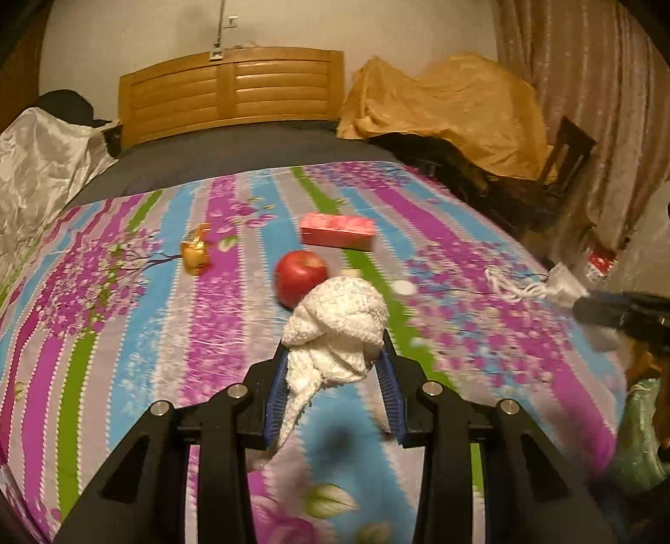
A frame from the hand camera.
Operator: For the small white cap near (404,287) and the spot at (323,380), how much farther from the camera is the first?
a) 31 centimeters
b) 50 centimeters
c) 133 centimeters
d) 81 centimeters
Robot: a
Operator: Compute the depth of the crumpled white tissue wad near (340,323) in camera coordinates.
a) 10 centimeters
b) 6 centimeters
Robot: a
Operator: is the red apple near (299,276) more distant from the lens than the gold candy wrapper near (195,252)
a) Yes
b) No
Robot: b
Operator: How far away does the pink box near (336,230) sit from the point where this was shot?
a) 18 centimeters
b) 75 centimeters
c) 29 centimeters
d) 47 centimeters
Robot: d
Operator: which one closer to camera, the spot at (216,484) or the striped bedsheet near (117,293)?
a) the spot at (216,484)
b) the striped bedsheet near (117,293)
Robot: a
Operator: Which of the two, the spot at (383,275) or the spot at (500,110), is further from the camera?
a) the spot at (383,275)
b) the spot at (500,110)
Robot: b
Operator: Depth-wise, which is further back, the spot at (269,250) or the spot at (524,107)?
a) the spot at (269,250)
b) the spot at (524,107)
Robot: b
